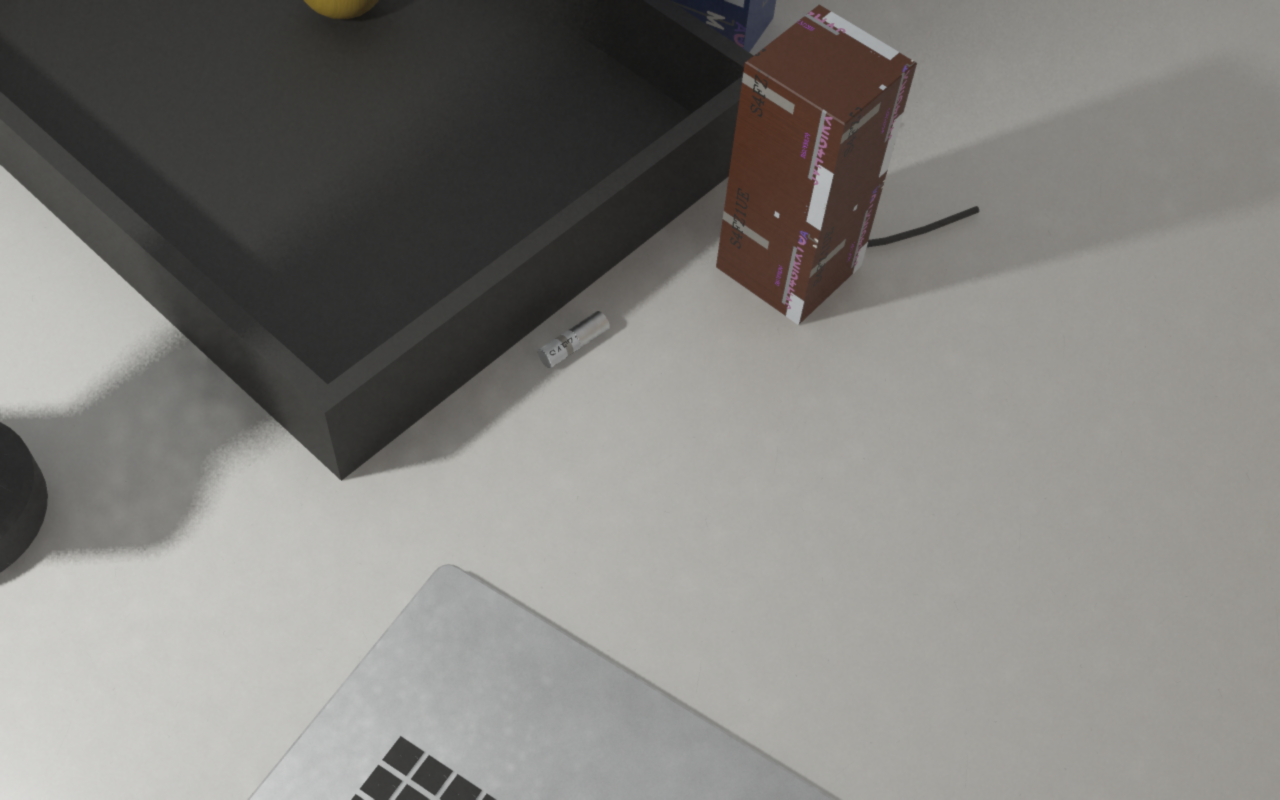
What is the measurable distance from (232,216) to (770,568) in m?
0.443

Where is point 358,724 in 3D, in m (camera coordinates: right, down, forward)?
(-0.152, 0.175, 0.767)

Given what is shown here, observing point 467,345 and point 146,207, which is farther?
point 146,207

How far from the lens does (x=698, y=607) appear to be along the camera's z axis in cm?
82.8

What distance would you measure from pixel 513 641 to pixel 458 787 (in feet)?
0.289

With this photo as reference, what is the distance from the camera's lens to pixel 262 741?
2.530 ft

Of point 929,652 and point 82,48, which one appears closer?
point 929,652

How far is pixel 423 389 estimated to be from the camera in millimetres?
873

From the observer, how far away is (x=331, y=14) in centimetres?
106.4

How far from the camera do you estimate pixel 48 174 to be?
91.7 cm

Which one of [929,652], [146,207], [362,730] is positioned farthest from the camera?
[146,207]

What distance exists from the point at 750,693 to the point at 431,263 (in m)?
0.365

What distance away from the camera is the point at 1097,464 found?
0.898 meters

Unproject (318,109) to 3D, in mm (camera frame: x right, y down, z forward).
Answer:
(-235, -212, 1036)

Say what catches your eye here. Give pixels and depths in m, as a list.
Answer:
- battery [573, 339]: 0.917 m

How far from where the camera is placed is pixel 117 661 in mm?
793

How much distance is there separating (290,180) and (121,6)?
0.758 ft

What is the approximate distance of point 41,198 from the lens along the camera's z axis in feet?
3.180
